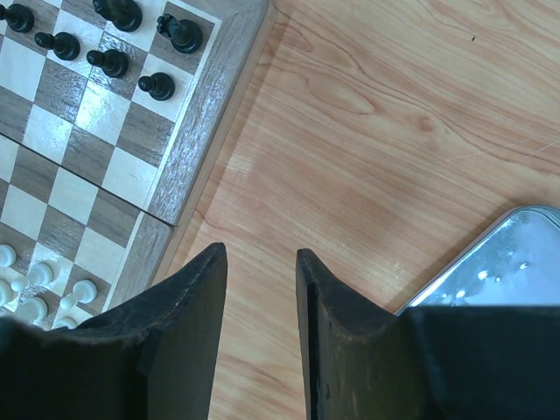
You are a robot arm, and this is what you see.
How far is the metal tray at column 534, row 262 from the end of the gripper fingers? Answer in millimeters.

roughly 176mm

